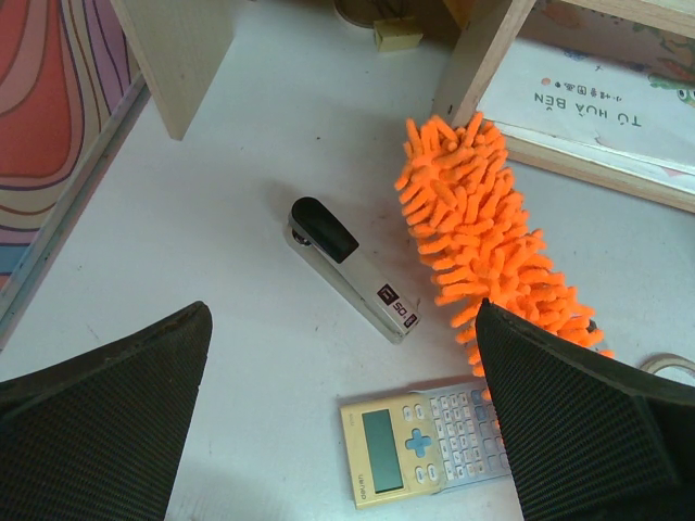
<question>What distance is the surface at (127, 310) from the camera at?</question>
<answer>Maybe 371 mm.</answer>
<question>Tell me how far it is between the surface at (532, 455) and the surface at (118, 305).</question>
<answer>Close to 364 mm.</answer>
<question>Is it the surface at (171, 208) or the surface at (532, 455) that's farther from the camera?</question>
<answer>That's the surface at (171, 208).</answer>
<question>The surface at (230, 242) nearer to the lens than the surface at (561, 65)?</question>
<answer>No.</answer>
<question>Compute the depth of the surface at (118, 305) in camera coordinates.</question>
<answer>Close to 372 mm.</answer>
<question>Please verify whether the lens is less than 600 mm from the surface at (100, 305).</question>
<answer>Yes.</answer>
